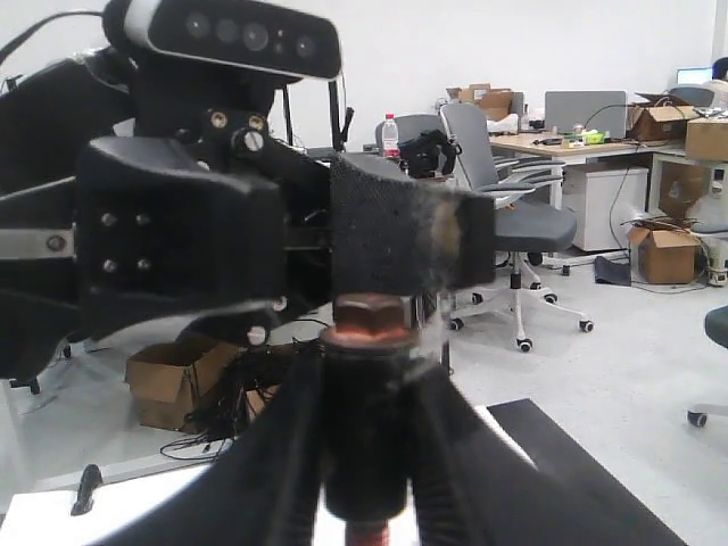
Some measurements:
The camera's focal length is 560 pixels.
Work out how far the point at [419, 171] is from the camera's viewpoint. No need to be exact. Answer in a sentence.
Seen from the camera, the point at [419, 171] lies at a depth of 7 feet.
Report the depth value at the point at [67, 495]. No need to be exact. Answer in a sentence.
The estimated depth of the point at [67, 495] from the camera is 2 feet.
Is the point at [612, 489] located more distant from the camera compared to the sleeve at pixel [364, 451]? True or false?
true
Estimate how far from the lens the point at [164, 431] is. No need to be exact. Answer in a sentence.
The point at [164, 431] lies at roughly 7 feet from the camera.
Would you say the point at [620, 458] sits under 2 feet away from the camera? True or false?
false
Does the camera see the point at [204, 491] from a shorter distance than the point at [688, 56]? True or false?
true
